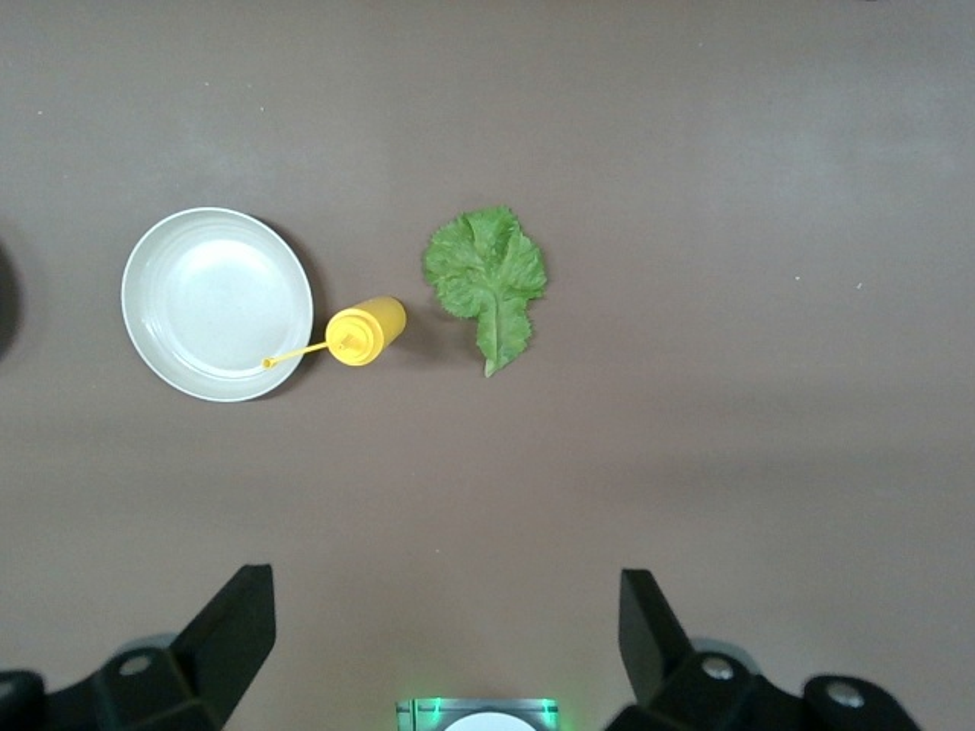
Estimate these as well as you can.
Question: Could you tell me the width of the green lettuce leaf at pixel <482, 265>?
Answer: approx. 107 mm

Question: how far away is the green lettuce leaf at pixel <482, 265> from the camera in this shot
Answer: approx. 595 mm

